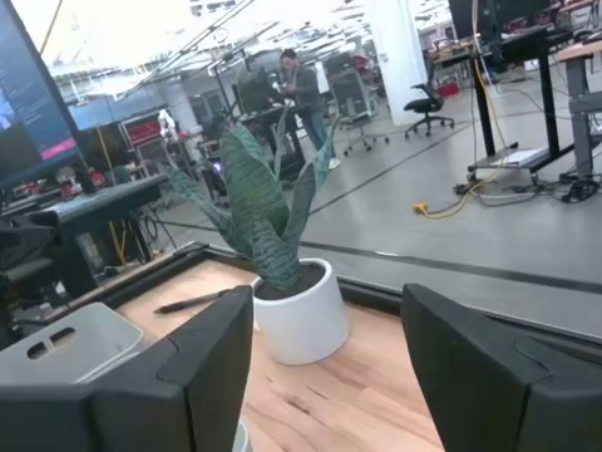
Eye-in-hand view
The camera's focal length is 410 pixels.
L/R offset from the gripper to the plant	left 3.6 centimetres
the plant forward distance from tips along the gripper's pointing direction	25.1 centimetres
